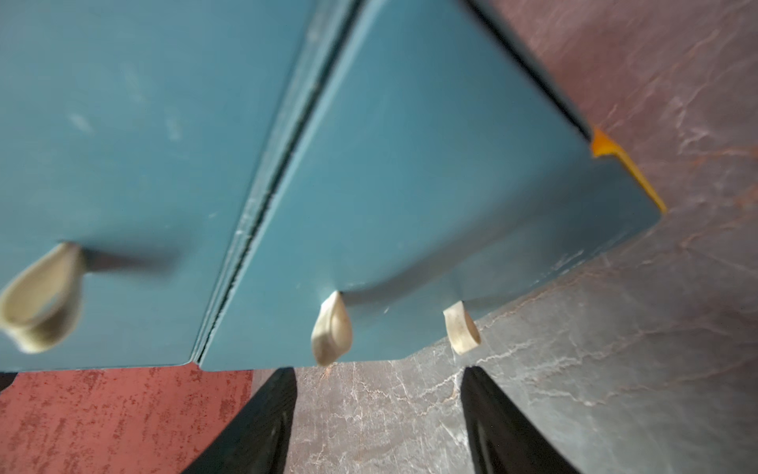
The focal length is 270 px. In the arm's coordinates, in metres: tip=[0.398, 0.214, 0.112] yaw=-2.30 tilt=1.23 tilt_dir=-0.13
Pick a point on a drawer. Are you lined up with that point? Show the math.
Drawer: at (446, 196)
Where the gripper would land, going straight down: (531, 377)
Error right in the picture: about 0.051 m (as if seen from straight overhead; perspective puts the point's pixel left of the landing spot)
Error up in the picture: about 0.042 m
Picture right, in the arm's axes = (cos(yaw), sin(yaw)) = (cos(-2.30), sin(-2.30)) = (-0.666, -0.746)
Picture up, in the arm's axes = (-sin(yaw), cos(yaw)) = (0.746, -0.666)
Move = error right * picture right + error up * picture up = 0.051 * (-0.666, -0.746) + 0.042 * (0.746, -0.666) = (-0.003, -0.066) m
Target = tip + move = (0.398, 0.214) + (-0.003, -0.066) = (0.395, 0.148) m
Length of the move = sqrt((-0.003)^2 + (-0.066)^2) = 0.066 m
Lined up (within 0.02 m)? 0.066 >= 0.02, so no
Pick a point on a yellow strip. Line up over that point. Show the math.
Yellow strip: at (604, 145)
Where the gripper would land, going straight down: (531, 377)
Error right in the picture: about 0.077 m
Error up in the picture: about 0.054 m
Picture right, in the arm's axes = (cos(yaw), sin(yaw)) = (cos(-2.30), sin(-2.30)) = (-0.666, -0.746)
Picture up, in the arm's axes = (-sin(yaw), cos(yaw)) = (0.746, -0.666)
Move = error right * picture right + error up * picture up = 0.077 * (-0.666, -0.746) + 0.054 * (0.746, -0.666) = (-0.011, -0.093) m
Target = tip + move = (0.398, 0.214) + (-0.011, -0.093) = (0.387, 0.121) m
Length of the move = sqrt((-0.011)^2 + (-0.093)^2) = 0.094 m
Lined up already (within 0.02 m)? 0.094 >= 0.02, so no
